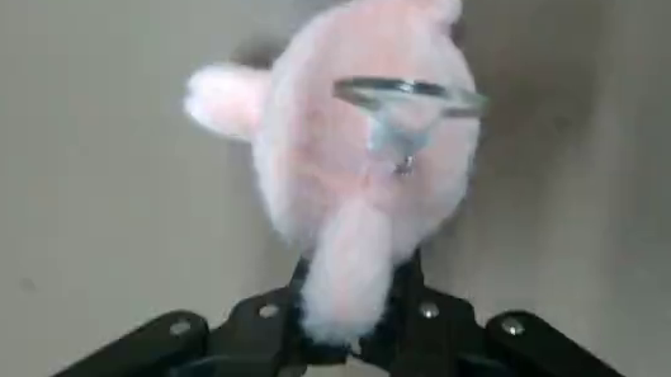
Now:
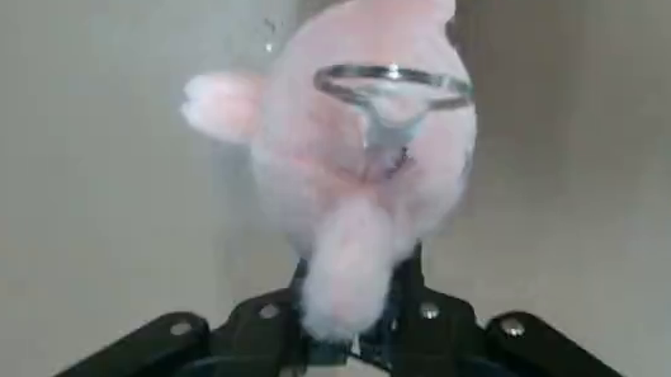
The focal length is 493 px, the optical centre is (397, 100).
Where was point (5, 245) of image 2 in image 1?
out of view
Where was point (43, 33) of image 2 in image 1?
out of view
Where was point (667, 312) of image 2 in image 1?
out of view
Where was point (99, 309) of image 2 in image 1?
[9, 208]
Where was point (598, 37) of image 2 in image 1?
out of view
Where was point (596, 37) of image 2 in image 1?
out of view
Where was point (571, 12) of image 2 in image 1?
out of view
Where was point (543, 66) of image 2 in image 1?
out of view
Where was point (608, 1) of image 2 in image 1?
out of view
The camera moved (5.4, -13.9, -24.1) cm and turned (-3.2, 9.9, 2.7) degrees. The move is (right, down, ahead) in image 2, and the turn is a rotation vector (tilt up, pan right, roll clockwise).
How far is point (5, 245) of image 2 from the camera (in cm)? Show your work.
In image 1: out of view, so can't triangulate
Depth ~ 40.6 cm
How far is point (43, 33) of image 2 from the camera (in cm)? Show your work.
In image 1: out of view, so can't triangulate
Depth ~ 36.9 cm
